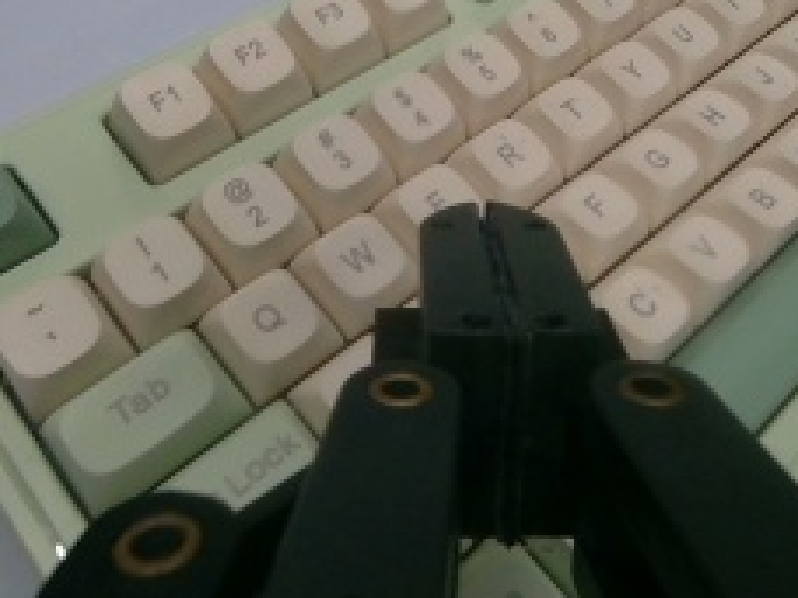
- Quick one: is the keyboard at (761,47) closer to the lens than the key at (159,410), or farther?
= farther
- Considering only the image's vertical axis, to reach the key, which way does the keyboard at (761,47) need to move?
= down
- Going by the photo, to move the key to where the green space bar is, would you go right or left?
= right
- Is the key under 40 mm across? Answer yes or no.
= Yes
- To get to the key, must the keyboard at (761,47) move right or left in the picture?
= left
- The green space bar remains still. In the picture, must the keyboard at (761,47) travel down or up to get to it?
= down
